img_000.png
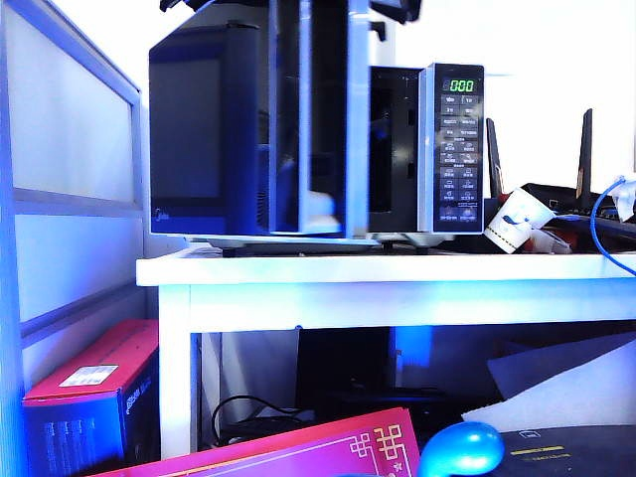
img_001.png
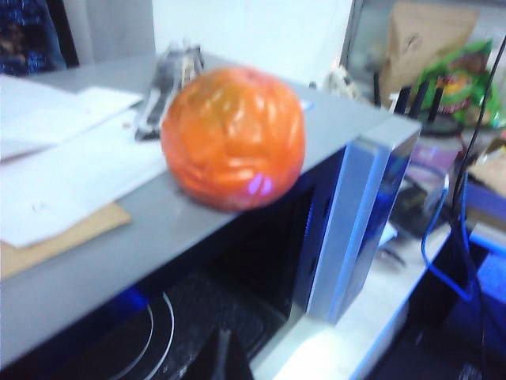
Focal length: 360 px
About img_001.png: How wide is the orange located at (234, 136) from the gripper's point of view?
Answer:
74 mm
